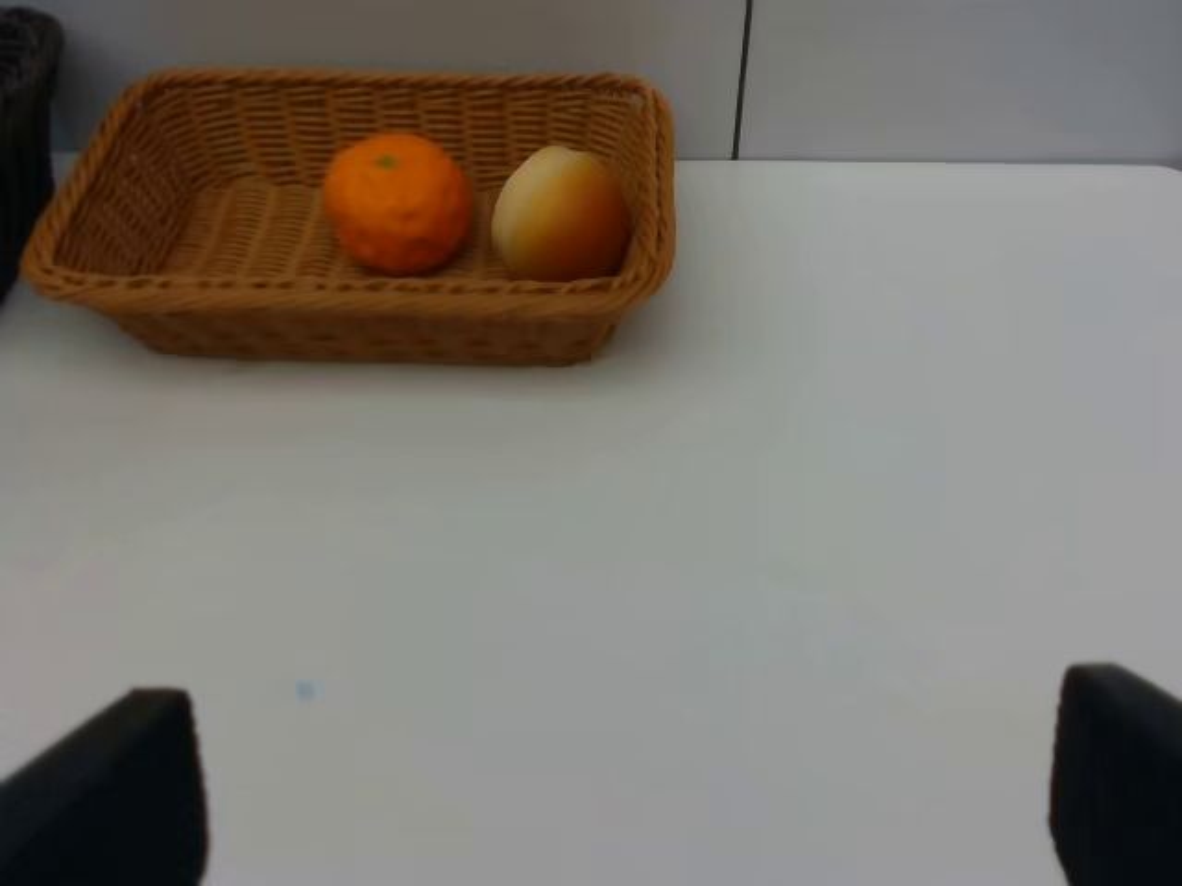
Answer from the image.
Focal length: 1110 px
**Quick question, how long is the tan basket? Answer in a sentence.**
It's 30.1 centimetres long.

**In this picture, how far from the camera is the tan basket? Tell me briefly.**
49.4 centimetres.

